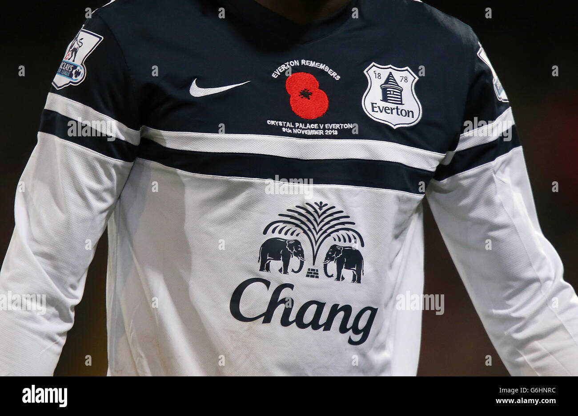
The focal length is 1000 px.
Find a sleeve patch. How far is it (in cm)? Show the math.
Position in the image: (75, 59)
Endpoints: (59, 89), (91, 32)
Size in the image = sqrt((91 - 59)^2 + (89 - 32)^2) = 65 px
Physical size ≈ 8.0 cm
Distance = focal length * physical size / size in the image = 1000 * 8.0 / 65 = 123.1 cm
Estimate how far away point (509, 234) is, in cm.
138.3
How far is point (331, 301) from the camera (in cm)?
125.7
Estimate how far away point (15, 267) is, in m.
1.172
